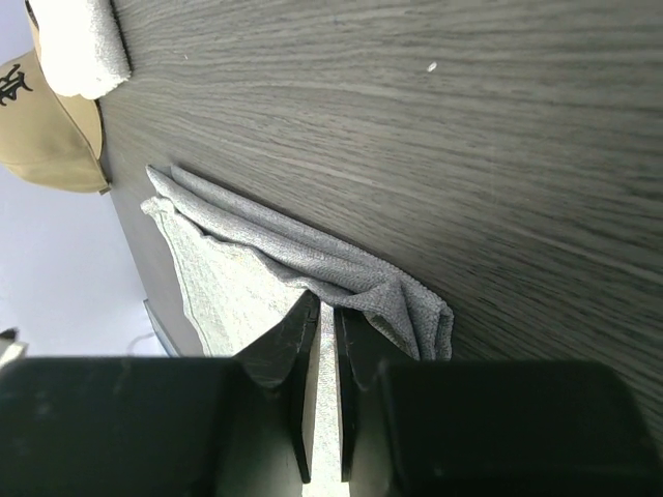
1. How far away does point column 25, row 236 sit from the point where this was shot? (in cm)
67.8cm.
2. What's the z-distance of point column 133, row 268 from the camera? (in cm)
81.1cm.
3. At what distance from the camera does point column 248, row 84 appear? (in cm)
15.9cm.
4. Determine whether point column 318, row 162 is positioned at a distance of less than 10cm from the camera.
No.
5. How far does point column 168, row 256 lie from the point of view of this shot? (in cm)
43.0cm.
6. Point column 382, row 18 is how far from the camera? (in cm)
9.5cm.
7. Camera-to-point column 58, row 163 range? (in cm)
50.9cm.
